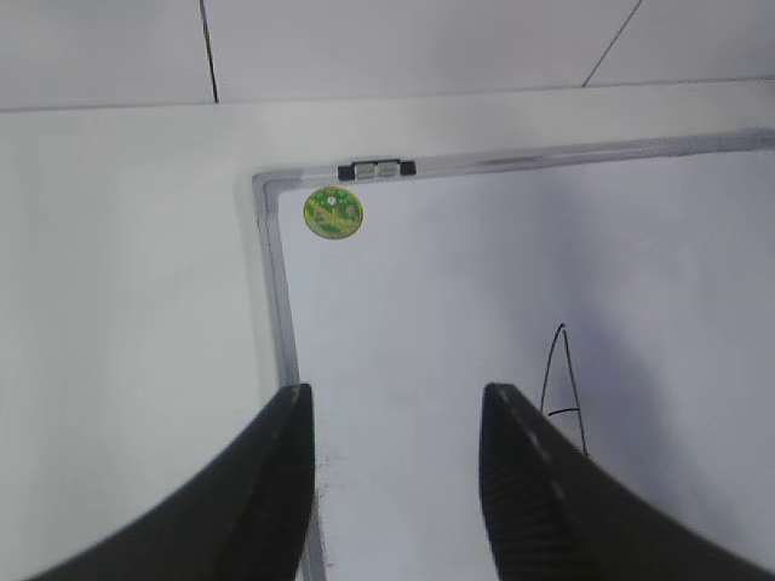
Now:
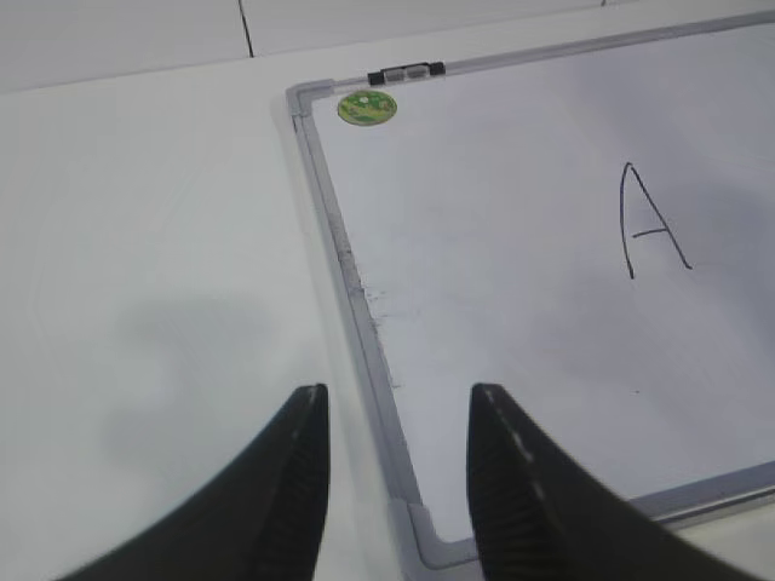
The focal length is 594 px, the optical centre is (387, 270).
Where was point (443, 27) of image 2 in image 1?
[422, 98]
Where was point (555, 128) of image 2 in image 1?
[507, 270]
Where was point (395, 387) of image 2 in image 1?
[329, 565]
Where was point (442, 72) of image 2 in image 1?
[413, 172]
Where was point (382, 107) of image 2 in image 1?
[348, 214]
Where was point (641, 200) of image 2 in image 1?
[564, 372]
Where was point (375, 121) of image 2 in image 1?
[340, 234]
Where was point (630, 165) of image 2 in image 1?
[563, 327]
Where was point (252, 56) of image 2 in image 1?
[216, 101]
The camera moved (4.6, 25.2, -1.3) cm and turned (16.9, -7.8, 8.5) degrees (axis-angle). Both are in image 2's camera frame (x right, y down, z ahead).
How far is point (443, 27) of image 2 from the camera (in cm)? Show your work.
Match in image 1: (422, 98)
Lens distortion: small
Without the rotation = (422, 98) rotated by (-16.9, 7.8, -8.5) degrees = (489, 267)
Shift in y = 267 - 27 = 240 px
Pixels from centre = 267 - 270 = -3 px
Depth = (focal length * move down - pixels from centre * move ahead) / shift = (594 * 25.2 - (-3) * (-1.3)) / 240 = (14968.8 - 3.9) / 240 = 14964.9 / 240 = 62.4 cm
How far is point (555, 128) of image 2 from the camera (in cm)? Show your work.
Match in image 1: (507, 270)
Lens distortion: small
Without the rotation = (507, 270) rotated by (-16.9, 7.8, -8.5) degrees = (614, 428)
Shift in y = 428 - 128 = 300 px
Pixels from centre = 428 - 270 = 158 px
Depth = (focal length * move down - pixels from centre * move ahead) / shift = (594 * 25.2 - 158 * (-1.3)) / 300 = (14968.8 - (-205.4)) / 300 = 15174.2 / 300 = 50.6 cm
